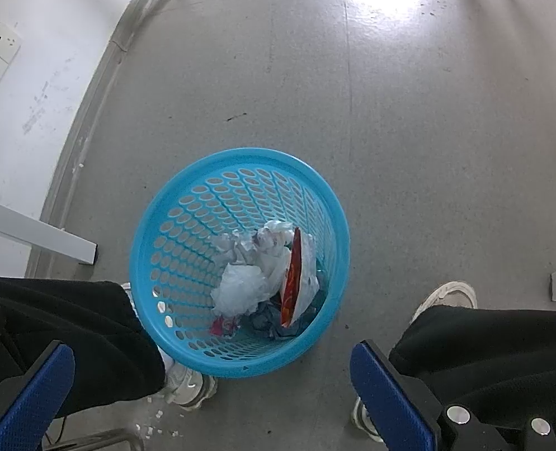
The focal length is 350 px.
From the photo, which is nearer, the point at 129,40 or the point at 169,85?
the point at 169,85

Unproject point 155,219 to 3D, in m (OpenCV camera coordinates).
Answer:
(-0.161, -0.009, 0.434)

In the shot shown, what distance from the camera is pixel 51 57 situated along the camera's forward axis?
698mm

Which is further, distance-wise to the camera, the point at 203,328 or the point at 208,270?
the point at 208,270

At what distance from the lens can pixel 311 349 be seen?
566 mm

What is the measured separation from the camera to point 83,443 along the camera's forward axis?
416 mm

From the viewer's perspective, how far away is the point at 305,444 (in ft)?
1.66

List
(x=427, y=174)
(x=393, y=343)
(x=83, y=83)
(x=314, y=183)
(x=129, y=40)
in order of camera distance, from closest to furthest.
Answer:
(x=314, y=183), (x=393, y=343), (x=427, y=174), (x=83, y=83), (x=129, y=40)

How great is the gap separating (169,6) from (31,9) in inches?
21.24

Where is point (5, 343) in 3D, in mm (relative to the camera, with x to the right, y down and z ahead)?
(-249, 109, 231)

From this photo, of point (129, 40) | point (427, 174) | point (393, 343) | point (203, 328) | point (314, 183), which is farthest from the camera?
point (129, 40)

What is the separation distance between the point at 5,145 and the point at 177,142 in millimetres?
424

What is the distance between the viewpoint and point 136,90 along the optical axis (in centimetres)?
88.9

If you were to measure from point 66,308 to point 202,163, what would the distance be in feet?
0.83

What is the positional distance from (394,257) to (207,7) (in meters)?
0.95

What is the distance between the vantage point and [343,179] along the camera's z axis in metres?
0.66

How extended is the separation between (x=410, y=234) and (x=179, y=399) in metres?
0.50

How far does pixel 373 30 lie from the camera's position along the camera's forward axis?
0.77 metres

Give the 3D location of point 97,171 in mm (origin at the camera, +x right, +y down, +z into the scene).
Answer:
(-473, -151, 816)

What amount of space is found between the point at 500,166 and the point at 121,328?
0.75 metres

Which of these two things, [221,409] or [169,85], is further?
[169,85]

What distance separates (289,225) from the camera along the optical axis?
0.53 meters

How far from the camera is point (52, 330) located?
29.9 cm
